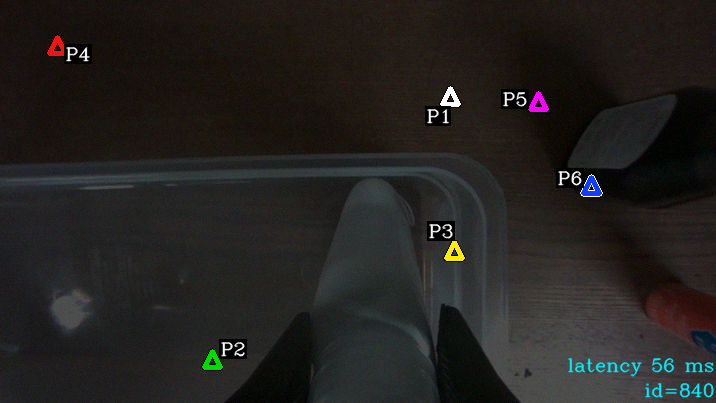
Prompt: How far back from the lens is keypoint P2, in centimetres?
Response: 23.1 centimeters.

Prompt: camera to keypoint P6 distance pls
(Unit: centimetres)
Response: 18.1 centimeters.

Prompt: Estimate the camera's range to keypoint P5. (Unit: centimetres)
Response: 20.4 centimeters.

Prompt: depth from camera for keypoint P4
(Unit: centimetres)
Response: 21.5 centimeters.

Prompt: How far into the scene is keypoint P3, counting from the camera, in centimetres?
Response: 21.8 centimeters.

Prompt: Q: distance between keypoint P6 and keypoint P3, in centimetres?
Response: 7.9 centimeters.

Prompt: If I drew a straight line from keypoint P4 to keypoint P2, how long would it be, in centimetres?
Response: 21.4 centimeters.

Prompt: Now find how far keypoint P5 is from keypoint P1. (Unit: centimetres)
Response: 5.0 centimeters.

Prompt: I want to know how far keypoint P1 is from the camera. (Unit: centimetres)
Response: 20.7 centimeters.

